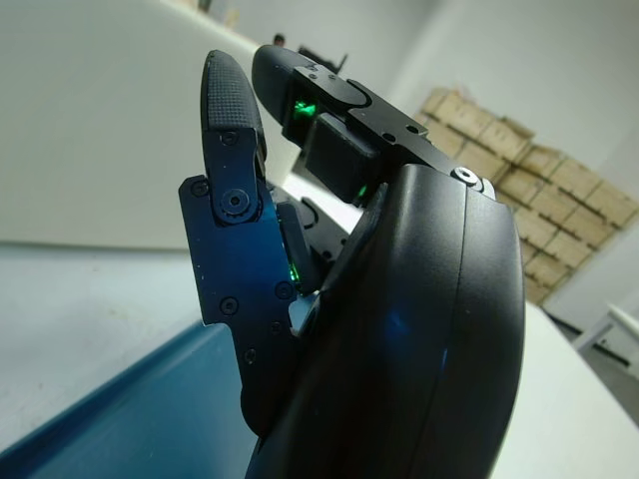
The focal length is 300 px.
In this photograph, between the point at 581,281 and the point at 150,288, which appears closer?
the point at 150,288

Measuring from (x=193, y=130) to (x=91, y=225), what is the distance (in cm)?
9.2

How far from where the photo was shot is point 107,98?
6.36 inches

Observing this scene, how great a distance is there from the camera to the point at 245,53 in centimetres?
18.4

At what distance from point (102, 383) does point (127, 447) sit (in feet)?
0.117

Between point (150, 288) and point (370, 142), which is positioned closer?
point (370, 142)

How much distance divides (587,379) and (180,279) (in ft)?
2.008

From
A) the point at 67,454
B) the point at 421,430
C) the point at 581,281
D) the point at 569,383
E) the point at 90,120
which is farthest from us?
the point at 581,281

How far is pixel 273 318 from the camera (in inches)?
2.89

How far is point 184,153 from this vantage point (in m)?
0.200

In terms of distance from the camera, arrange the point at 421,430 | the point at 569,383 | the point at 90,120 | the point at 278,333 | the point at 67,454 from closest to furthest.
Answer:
the point at 421,430 → the point at 278,333 → the point at 67,454 → the point at 90,120 → the point at 569,383

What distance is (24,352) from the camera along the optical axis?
14.0 cm

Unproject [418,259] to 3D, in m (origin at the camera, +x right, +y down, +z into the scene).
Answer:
(0.022, 0.005, 0.060)

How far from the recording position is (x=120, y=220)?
207mm

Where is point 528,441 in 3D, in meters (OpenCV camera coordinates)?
(0.201, 0.190, 0.272)

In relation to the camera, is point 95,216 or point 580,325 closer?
point 95,216

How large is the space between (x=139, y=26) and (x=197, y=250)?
0.146 m

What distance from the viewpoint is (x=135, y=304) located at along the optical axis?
19.3 cm

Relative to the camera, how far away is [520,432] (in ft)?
0.906

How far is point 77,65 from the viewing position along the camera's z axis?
0.147 meters

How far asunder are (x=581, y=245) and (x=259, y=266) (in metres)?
2.936

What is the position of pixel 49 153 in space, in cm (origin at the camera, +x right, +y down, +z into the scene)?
(-14.2, -4.5, 16.2)

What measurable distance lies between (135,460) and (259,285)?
0.115m
